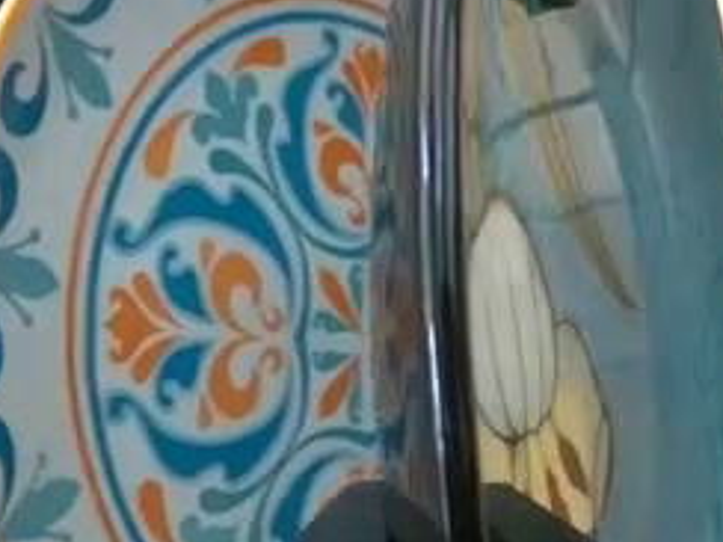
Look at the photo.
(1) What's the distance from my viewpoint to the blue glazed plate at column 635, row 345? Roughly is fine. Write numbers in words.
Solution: eighteen centimetres
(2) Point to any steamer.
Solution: steamer not found
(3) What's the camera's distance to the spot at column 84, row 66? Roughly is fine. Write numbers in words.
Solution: sixteen centimetres
